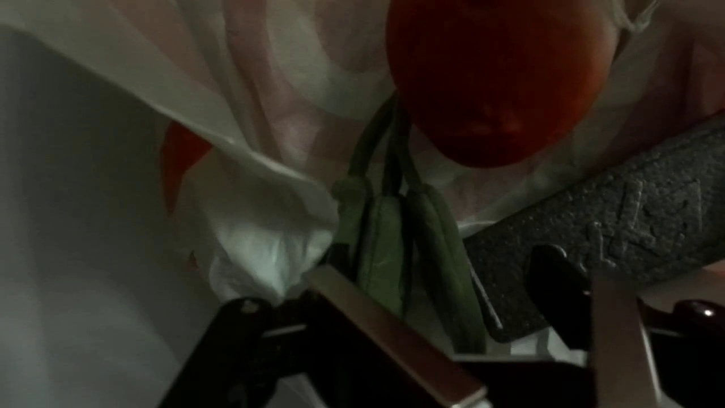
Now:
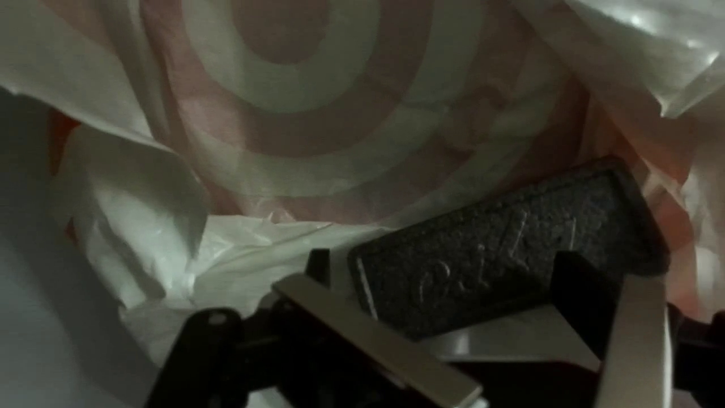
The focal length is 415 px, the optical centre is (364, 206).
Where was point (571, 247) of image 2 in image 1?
[699, 209]
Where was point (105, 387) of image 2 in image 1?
out of view
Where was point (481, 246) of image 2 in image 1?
[597, 223]
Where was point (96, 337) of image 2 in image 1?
hidden
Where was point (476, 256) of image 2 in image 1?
[593, 234]
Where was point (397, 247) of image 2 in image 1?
[504, 237]
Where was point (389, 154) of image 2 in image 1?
hidden
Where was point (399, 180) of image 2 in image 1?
[492, 170]
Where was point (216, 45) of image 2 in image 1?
[302, 64]
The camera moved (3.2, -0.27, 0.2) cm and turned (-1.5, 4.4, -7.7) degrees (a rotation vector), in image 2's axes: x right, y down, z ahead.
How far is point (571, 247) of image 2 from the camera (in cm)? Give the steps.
Match in image 1: (699, 209)
Lens distortion: small
Without the rotation = (699, 209) rotated by (1.5, -4.4, 7.7) degrees = (647, 239)
Parallax in x = 647 - 571 = 76 px
Pixels from centre = 647 - 364 = 283 px
Depth = (focal length × move right - pixels from centre × move ahead) / parallax = (415 × 3.2 - 283 × 0.2) / 76 = (1328 - 56.6) / 76 = 1271.4 / 76 = 16.7 cm
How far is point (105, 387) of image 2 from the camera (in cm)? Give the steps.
Match in image 1: out of view, so can't triangulate
Depth by eye ≈ 31.1 cm
